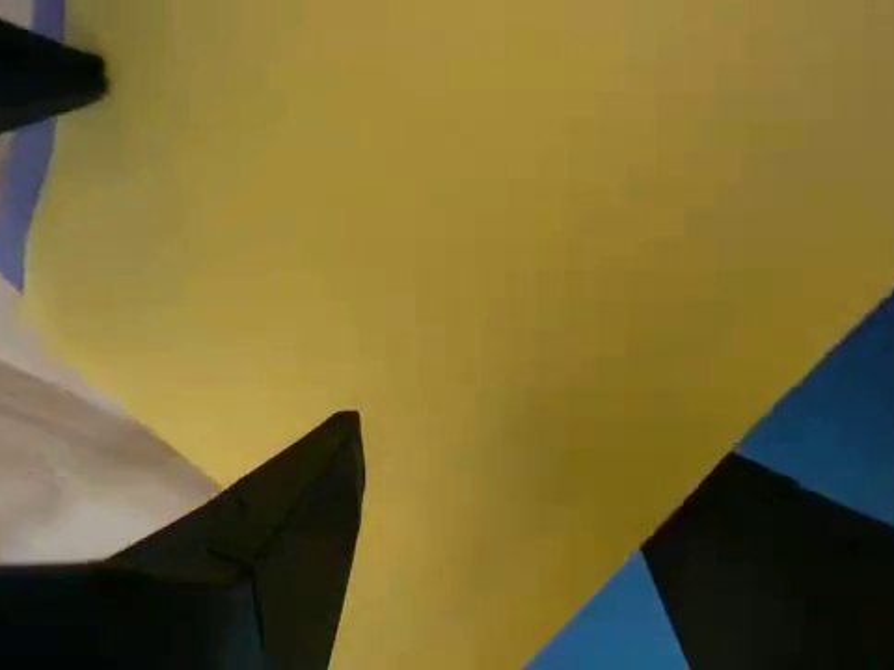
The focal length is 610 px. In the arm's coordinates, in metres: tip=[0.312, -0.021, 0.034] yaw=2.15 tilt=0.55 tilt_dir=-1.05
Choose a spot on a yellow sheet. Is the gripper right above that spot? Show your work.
Yellow sheet: at (459, 257)
Going straight down, the gripper lands at: (585, 367)
Error right in the image ≈ -0.032 m
Error up in the image ≈ 0.024 m
Image right, in the arm's axes = (cos(yaw), sin(yaw)) = (cos(2.15), sin(2.15)) = (-0.547, 0.837)
Image up, in the arm's axes = (-sin(yaw), cos(yaw)) = (-0.837, -0.547)
Move = error right × image right + error up × image up = -0.032 × (-0.547, 0.837) + 0.024 × (-0.837, -0.547) = (-0.003, -0.040) m
Goal = tip + move = (0.312, -0.021) + (-0.003, -0.040) = (0.309, -0.061) m
Distance to move = √((-0.003)² + (-0.040)²) = 0.040 m
Lined up (within 0.02 m)? 0.040 ≥ 0.02, so no
